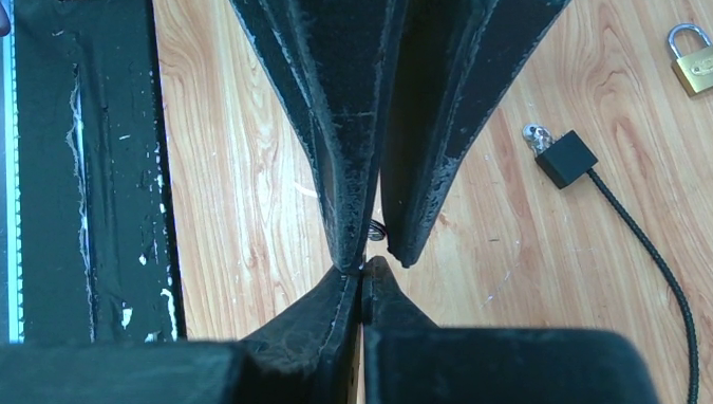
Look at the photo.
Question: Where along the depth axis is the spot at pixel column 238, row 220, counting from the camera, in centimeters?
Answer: I'd say 36.0 centimeters.

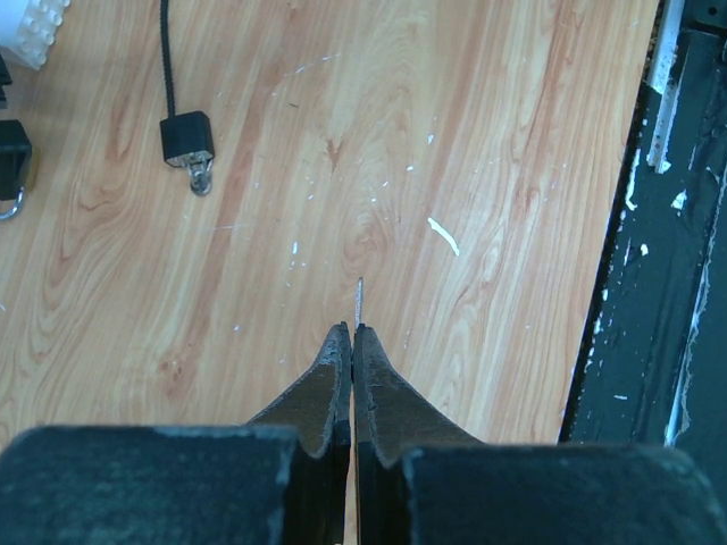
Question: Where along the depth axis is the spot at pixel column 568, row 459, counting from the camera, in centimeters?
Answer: I'd say 3.3 centimeters.

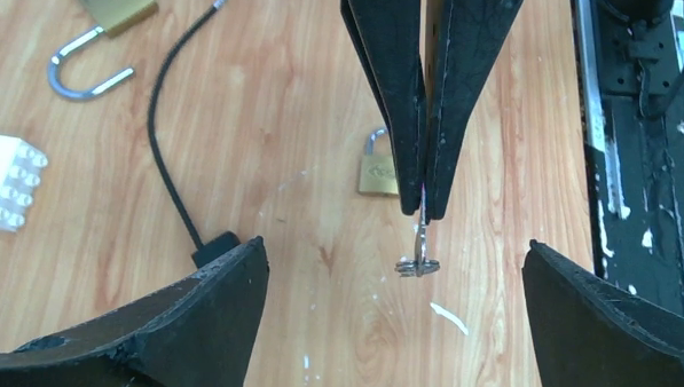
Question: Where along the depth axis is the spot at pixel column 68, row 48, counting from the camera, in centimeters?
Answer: I'd say 44.4 centimeters.

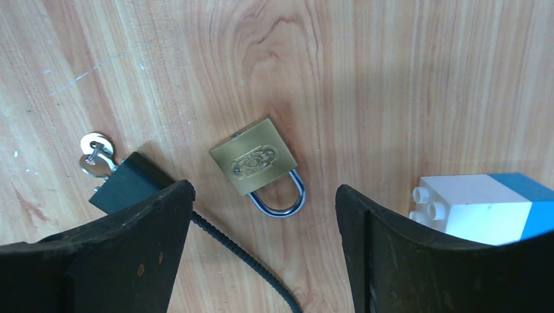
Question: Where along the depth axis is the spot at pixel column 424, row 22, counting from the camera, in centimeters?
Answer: I'd say 13.2 centimeters.

